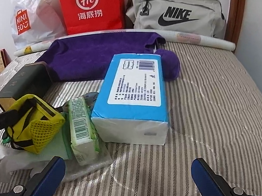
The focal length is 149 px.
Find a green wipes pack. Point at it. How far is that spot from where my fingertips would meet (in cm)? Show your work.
Where the fingertips would meet: pixel (129, 156), depth ≈ 12.9 cm
Green wipes pack: pixel (82, 132), depth ≈ 15.5 cm
Ahead = object depth - fingertip depth = 15.5 - 12.9 = 2.6 cm
Right of the fingertips ≈ -5.1 cm
Down from the fingertips ≈ -1.8 cm
Distance = √(ahead² + right² + down²) = √(2.6² + (-5.1)² + (-1.8)²) = 6.0 cm
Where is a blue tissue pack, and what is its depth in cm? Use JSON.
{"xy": [133, 96], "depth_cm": 18.1}
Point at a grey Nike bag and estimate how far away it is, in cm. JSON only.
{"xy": [176, 15], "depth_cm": 38.7}
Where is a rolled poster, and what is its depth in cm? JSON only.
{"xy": [197, 39], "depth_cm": 40.3}
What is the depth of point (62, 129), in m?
0.177
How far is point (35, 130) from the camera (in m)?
0.150
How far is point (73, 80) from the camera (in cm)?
31.7
